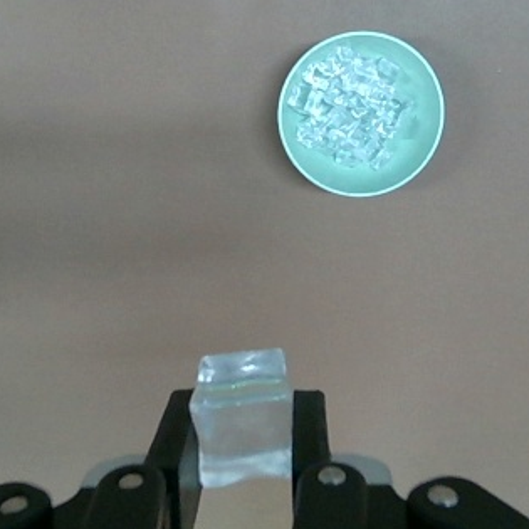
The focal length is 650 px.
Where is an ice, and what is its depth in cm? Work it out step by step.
Location: (242, 397)
Endpoints: (193, 423), (291, 412)
Apparent size = sqrt((291 - 193)**2 + (423 - 412)**2) = 99 px
Actual size ~ 2.2 cm
Depth = focal length * actual size / apparent size = 650 * 2.2 / 99 = 14.4 cm
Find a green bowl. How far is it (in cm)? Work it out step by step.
Location: (413, 143)
Endpoints: (277, 114), (444, 114)
Apparent size = 444 - 277 = 167 px
Actual size ~ 13.6 cm
Depth = focal length * actual size / apparent size = 650 * 13.6 / 167 = 52.9 cm
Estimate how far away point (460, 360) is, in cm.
63.2
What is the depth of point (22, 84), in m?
0.579
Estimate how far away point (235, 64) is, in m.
0.571
